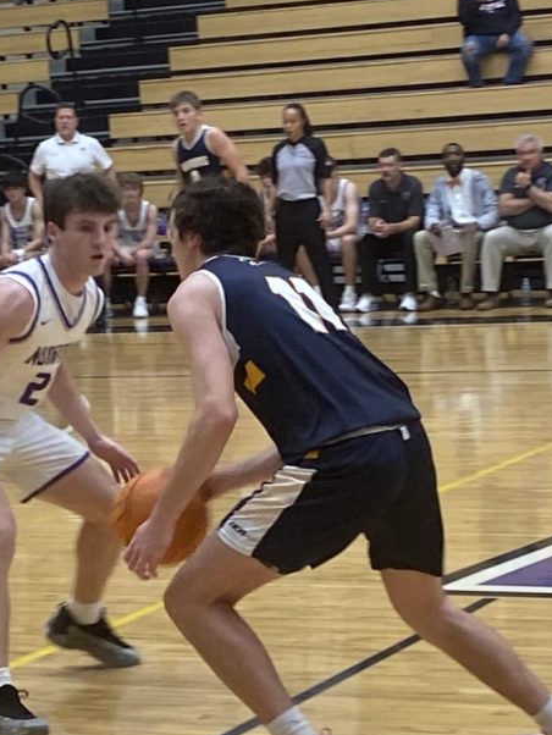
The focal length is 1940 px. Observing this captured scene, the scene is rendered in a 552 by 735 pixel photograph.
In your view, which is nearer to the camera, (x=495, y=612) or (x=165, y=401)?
(x=495, y=612)

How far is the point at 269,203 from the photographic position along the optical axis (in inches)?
581

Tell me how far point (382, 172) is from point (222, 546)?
39.0 ft

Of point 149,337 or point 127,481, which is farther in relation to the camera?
point 149,337

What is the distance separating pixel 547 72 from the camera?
1758 centimetres

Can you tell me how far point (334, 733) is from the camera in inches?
178

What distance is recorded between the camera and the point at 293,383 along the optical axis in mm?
3896

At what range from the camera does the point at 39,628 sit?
230 inches

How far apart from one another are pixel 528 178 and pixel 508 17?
123 inches

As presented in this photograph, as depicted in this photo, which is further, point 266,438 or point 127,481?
point 266,438

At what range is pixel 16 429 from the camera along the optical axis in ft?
16.3

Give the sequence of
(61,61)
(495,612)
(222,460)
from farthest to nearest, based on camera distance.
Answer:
1. (61,61)
2. (222,460)
3. (495,612)

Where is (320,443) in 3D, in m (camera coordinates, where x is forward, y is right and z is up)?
(3.84, 0.09, -0.15)

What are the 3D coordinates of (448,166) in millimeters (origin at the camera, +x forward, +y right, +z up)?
(15259, 1346, 1566)

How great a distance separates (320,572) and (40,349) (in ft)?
6.26

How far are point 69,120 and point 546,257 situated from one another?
12.4 feet

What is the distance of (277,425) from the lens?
392 centimetres

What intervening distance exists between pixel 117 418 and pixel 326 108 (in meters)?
8.88

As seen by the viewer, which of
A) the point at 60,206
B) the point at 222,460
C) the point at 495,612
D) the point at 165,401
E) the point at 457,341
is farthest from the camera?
the point at 457,341

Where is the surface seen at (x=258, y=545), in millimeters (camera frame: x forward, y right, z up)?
(3865, -35, -354)

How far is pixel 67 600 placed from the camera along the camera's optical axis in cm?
535

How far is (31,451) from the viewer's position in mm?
4970

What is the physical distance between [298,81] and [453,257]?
3.89 m
